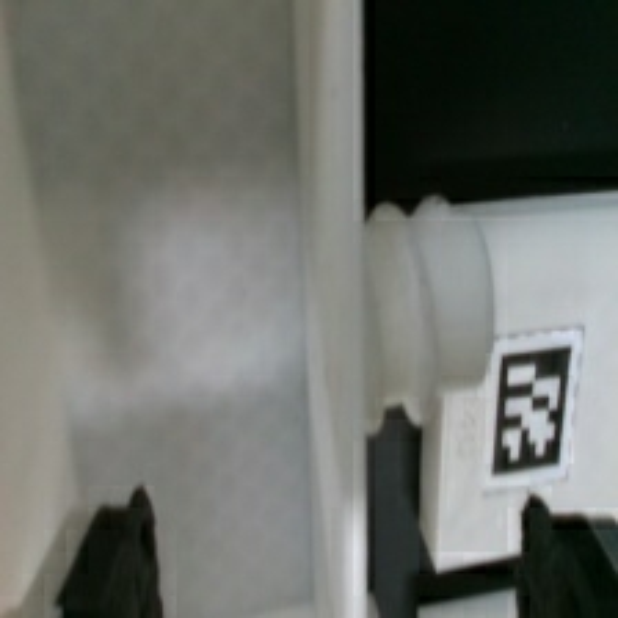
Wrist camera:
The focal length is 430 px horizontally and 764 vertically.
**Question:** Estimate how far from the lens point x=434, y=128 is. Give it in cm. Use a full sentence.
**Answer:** Point x=434, y=128 is at a depth of 10.9cm.

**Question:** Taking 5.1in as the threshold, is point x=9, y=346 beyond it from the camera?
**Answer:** No.

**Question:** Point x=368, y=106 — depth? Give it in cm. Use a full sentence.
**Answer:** Along the camera's viewing axis, point x=368, y=106 is 10.5cm out.

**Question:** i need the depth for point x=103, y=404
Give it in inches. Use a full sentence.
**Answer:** The camera is separated from point x=103, y=404 by 4.2in.

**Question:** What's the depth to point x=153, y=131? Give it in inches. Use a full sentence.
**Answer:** Measured from the camera, point x=153, y=131 is 3.8in away.

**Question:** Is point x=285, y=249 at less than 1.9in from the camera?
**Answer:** No.

